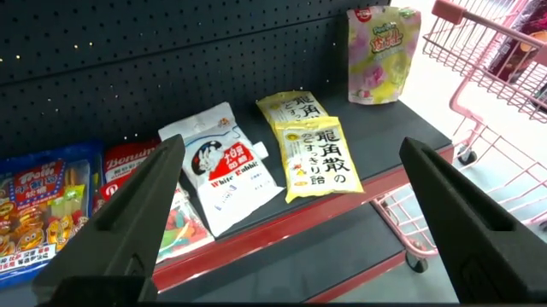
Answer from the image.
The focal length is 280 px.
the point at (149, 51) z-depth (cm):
49.3
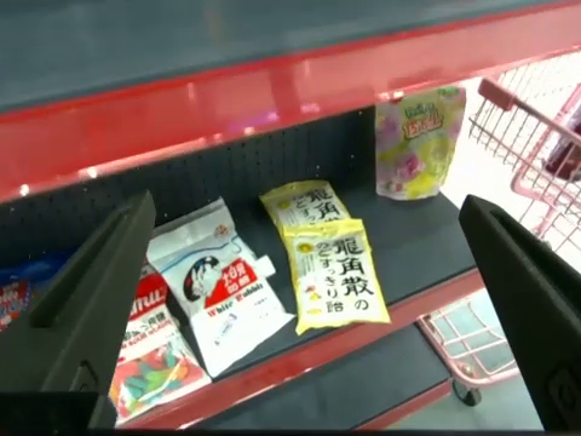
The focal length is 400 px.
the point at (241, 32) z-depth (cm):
24.6
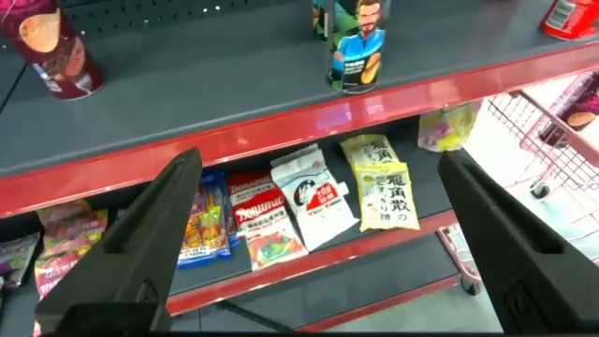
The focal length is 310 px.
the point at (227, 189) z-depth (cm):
80.1
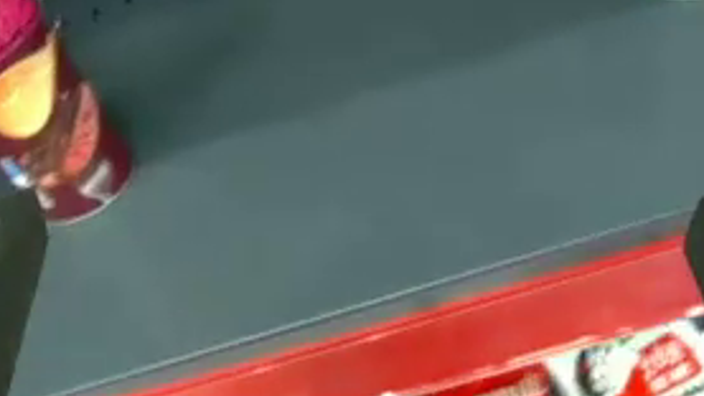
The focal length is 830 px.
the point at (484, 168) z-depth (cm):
40.6
